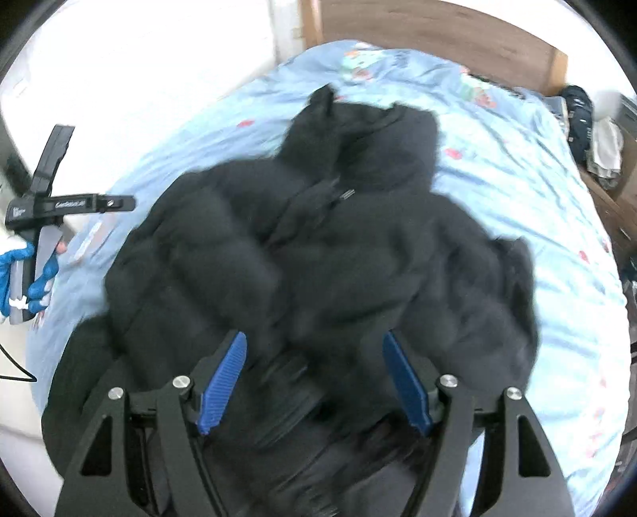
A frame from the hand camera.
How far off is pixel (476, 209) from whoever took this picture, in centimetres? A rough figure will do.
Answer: About 34 cm from the camera.
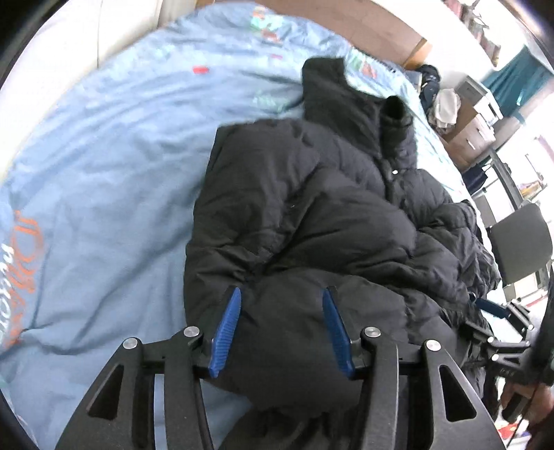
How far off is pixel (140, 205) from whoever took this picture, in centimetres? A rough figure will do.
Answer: About 20 cm from the camera.
